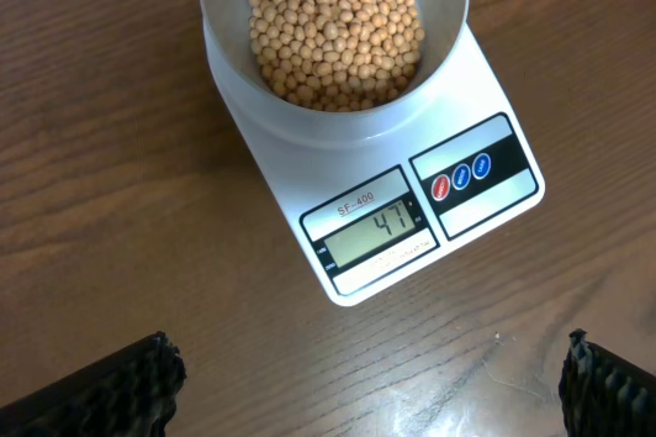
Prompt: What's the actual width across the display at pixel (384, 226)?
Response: 1.8 cm

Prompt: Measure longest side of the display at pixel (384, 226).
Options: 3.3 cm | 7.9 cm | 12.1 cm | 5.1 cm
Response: 5.1 cm

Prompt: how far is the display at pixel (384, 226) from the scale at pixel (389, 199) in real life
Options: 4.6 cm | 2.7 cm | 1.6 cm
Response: 1.6 cm

